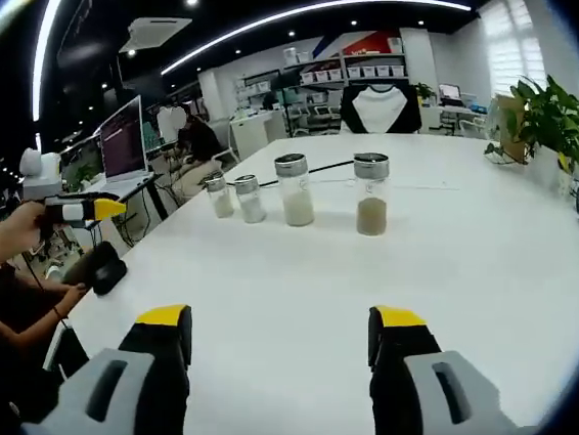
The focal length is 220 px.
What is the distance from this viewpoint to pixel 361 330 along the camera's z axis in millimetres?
222

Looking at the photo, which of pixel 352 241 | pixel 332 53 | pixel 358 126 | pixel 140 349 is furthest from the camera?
pixel 332 53

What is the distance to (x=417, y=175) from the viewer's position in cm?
54.3

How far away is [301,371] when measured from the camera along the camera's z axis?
197 millimetres

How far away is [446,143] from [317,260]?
0.831 meters

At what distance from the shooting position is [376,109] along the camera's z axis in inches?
42.26

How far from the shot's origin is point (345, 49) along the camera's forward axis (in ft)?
11.258

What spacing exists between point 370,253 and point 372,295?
0.306ft

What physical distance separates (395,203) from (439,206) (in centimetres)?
10.8

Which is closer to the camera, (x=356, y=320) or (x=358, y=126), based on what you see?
(x=356, y=320)

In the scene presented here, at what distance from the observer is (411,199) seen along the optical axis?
44.6cm

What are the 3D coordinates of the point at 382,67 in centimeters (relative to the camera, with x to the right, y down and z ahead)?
(193.6, -304.1, 331.0)

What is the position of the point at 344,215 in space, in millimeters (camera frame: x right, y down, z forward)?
(125, -4, 483)

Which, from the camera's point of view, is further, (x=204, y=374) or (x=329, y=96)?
(x=329, y=96)

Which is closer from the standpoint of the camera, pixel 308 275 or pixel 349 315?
pixel 349 315

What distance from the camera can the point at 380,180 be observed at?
33.7cm

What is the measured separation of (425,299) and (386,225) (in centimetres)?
19.4

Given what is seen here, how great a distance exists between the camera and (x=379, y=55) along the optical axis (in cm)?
320.8

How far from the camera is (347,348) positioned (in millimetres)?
207

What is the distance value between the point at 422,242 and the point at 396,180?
29.7 centimetres

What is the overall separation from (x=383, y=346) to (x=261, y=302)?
10.68 inches

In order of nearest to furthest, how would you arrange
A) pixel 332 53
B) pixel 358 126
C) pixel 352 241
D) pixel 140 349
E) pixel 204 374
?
pixel 140 349, pixel 204 374, pixel 352 241, pixel 358 126, pixel 332 53

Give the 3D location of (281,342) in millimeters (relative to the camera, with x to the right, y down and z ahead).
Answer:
(-8, 159, 241)
